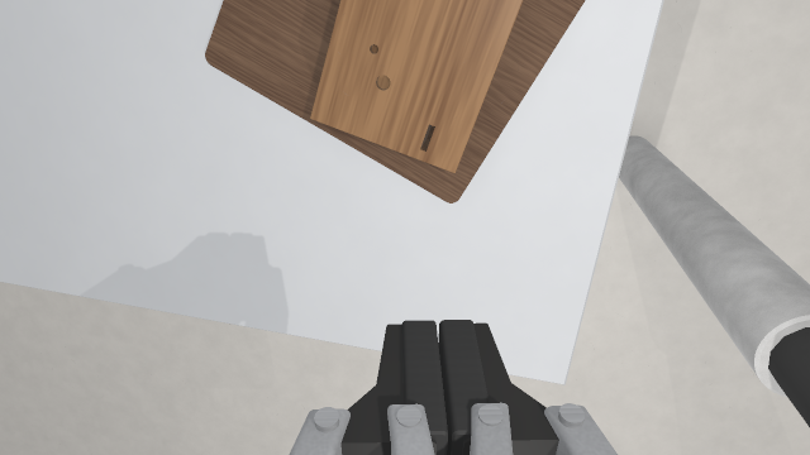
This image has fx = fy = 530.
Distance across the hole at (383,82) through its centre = 1.2 cm
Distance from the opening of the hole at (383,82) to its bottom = 0.6 cm
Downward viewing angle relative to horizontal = 66 degrees
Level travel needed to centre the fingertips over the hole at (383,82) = 8.5 cm
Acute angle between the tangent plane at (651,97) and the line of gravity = 90 degrees
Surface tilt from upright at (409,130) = 90 degrees
